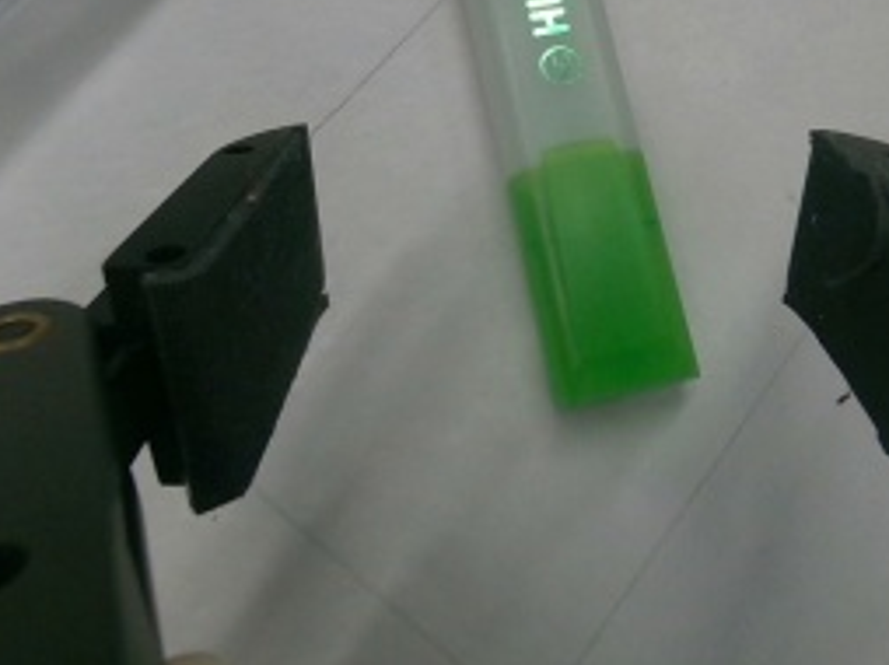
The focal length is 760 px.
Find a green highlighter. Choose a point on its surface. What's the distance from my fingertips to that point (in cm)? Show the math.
Where the fingertips would meet: at (541, 219), depth ≈ 10.8 cm
Green highlighter: at (603, 281), depth ≈ 12.2 cm
Ahead = object depth - fingertip depth = 12.2 - 10.8 = 1.4 cm
Right of the fingertips ≈ 1.1 cm
Down from the fingertips ≈ 0.9 cm
Straight-line distance = √(ahead² + right² + down²) = √(1.4² + 1.1² + 0.9²) = 2.0 cm
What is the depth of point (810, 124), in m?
0.144
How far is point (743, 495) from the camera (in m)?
0.127
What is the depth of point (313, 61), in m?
0.144
